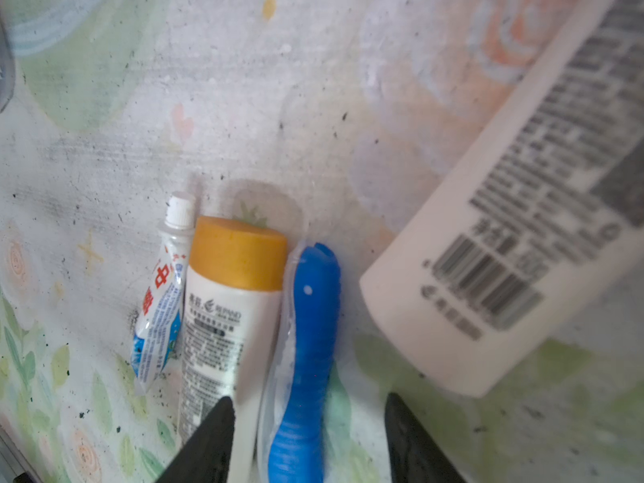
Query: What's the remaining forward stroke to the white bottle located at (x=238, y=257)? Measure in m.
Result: Around 0.024 metres.
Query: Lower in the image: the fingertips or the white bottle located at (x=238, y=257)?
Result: The fingertips.
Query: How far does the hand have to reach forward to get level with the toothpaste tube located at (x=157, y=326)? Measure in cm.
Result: Around 4.3 centimetres.
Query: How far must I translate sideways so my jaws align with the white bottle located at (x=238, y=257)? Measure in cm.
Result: 2.6 centimetres to the left.
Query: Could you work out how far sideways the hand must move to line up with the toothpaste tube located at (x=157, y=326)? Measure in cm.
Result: 7.6 centimetres to the left.
